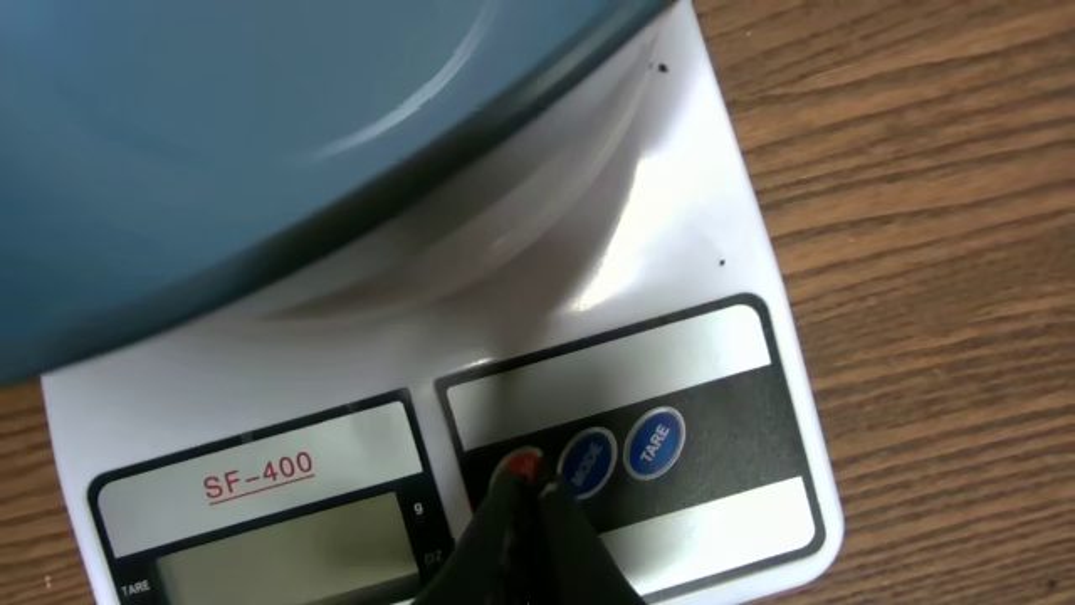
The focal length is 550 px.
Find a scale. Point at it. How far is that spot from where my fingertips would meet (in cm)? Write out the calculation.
Where the fingertips would meet: at (534, 496), depth ≈ 9.5 cm
Scale: at (286, 439), depth ≈ 10.9 cm
Ahead = object depth − fingertip depth = 10.9 − 9.5 = 1.4 cm
Right of the fingertips ≈ -5.0 cm
Down from the fingertips ≈ -0.6 cm
Total distance = √(ahead² + right² + down²) = √(1.4² + (-5.0)² + (-0.6)²) = 5.2 cm
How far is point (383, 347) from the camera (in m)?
0.11
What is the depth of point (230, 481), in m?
0.11
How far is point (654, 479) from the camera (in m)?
0.11
